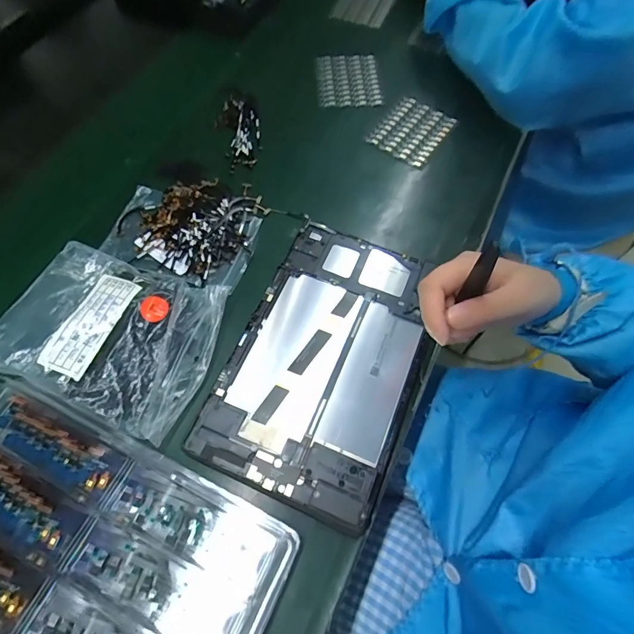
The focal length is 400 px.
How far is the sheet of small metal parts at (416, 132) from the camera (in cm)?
49.3
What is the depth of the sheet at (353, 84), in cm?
53.0
